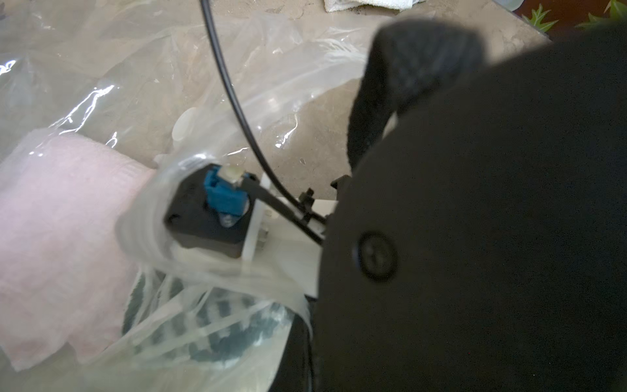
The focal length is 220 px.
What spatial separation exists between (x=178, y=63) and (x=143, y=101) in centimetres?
6.9

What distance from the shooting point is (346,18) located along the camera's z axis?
34.5cm

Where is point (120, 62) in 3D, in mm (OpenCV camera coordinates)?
(-262, -167, 300)

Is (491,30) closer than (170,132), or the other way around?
(170,132)

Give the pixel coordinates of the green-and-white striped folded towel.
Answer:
(211, 326)

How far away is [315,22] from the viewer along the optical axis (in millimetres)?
338

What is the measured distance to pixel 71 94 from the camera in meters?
0.283

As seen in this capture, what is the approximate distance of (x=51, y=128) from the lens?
26.9 cm

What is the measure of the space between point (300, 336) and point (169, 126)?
0.298 m

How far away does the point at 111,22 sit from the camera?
12.49 inches

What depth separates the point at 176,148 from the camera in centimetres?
26.4

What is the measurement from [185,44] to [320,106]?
212 millimetres

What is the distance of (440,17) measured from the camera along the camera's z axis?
359mm

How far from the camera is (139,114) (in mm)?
281

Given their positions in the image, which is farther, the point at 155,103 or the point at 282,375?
the point at 155,103

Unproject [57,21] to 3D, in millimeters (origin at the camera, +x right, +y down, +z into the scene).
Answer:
(-364, -230, 313)

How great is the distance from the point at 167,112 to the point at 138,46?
4.52 inches

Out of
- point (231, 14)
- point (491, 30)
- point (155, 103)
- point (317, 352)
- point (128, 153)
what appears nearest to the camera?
point (317, 352)
